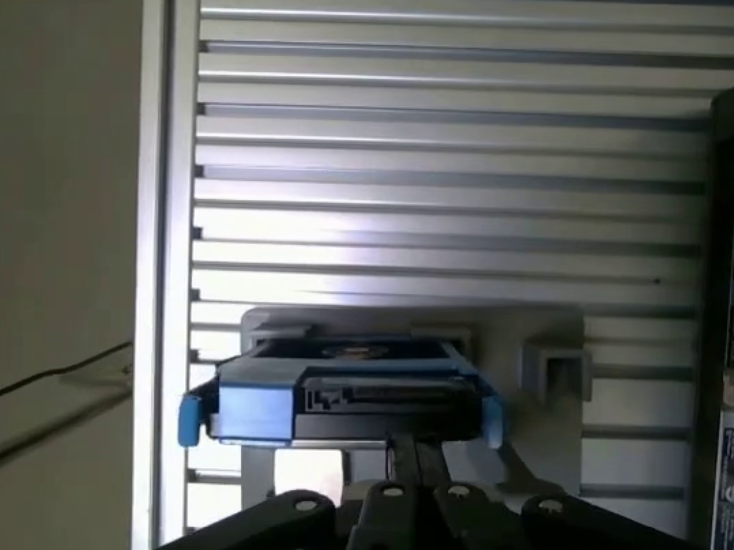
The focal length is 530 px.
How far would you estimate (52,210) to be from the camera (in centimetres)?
118.6

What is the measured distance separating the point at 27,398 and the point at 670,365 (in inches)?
50.67

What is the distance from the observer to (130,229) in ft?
3.87

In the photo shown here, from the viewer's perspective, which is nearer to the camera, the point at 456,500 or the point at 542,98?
the point at 456,500

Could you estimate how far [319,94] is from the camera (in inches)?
13.57

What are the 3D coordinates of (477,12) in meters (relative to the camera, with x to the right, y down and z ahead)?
(0.070, -0.166, 0.340)

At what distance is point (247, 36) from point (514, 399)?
28.9 cm

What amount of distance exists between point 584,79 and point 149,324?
0.32m

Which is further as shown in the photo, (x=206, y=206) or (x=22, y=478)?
(x=22, y=478)

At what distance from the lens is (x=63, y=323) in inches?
46.44

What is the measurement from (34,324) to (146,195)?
40.77 inches

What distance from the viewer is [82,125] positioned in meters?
1.19

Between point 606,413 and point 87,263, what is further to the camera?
point 87,263

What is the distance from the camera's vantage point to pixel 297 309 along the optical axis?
343mm

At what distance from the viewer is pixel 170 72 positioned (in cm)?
35.3

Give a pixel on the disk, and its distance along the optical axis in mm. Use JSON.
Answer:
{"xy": [346, 394], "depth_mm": 190}

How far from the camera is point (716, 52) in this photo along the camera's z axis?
334mm

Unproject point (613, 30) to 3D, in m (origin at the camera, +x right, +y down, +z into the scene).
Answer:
(0.156, -0.154, 0.337)
